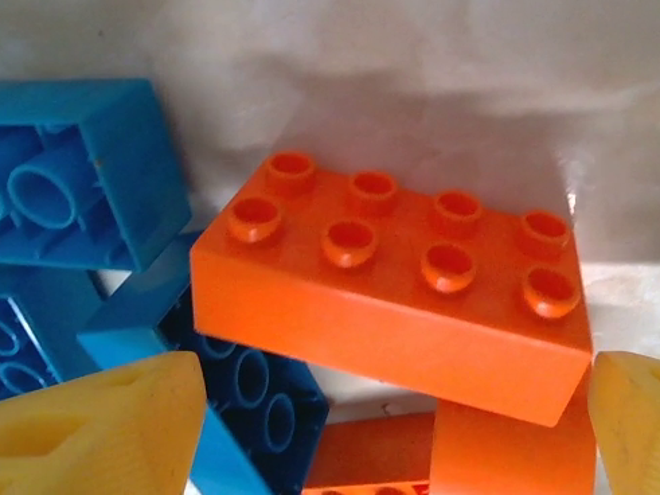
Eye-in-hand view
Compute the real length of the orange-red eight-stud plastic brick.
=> 6.2 cm
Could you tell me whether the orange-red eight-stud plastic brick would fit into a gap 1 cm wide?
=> no
